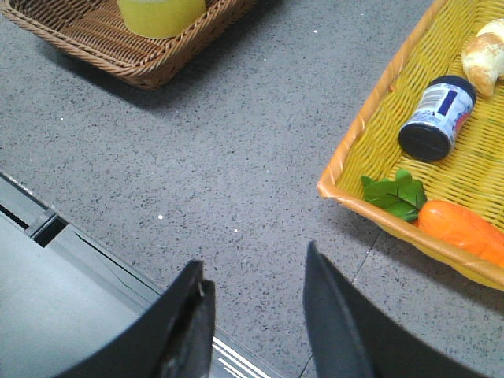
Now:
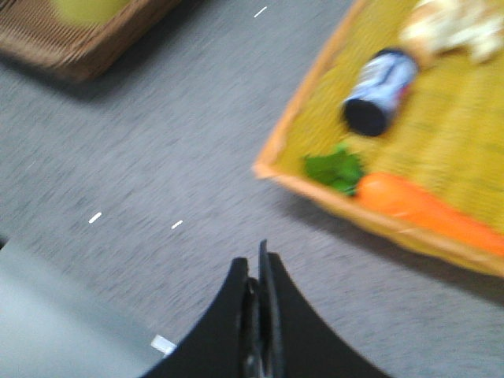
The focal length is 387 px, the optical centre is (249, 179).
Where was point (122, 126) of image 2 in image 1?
[185, 133]
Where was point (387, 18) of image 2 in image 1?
[448, 44]
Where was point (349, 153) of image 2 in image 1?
[412, 177]
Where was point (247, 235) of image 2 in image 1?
[303, 248]
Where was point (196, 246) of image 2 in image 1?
[254, 254]
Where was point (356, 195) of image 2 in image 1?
[415, 221]
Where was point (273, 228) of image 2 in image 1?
[328, 244]
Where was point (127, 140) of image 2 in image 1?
[190, 146]
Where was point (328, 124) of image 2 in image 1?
[388, 147]
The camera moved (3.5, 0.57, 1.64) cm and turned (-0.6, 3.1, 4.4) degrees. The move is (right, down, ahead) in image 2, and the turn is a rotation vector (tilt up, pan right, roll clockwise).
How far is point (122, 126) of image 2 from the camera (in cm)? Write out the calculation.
In image 1: (185, 133)
Lens distortion: small
Corrected for the turn = (185, 133) rotated by (0.6, -3.1, -4.4) degrees = (160, 134)
Shift in x = 160 - 122 = 38 px
Pixels from centre = 160 - 249 = -89 px
Depth = (focal length · move right - pixels from centre · move ahead) / shift = (387 · 3.5 - (-89) · 1.64) / 38 = (1354.5 - (-145.96)) / 38 = 1500.46 / 38 = 39.5 cm
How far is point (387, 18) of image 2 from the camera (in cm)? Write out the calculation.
In image 1: (448, 44)
Lens distortion: small
Corrected for the turn = (448, 44) rotated by (0.6, -3.1, -4.4) degrees = (412, 29)
Shift in x = 412 - 387 = 25 px
Pixels from centre = 412 - 249 = 163 px
Depth = (focal length · move right - pixels from centre · move ahead) / shift = (387 · 3.5 - 163 · 1.64) / 25 = (1354.5 - 267.32) / 25 = 1087.18 / 25 = 43.5 cm
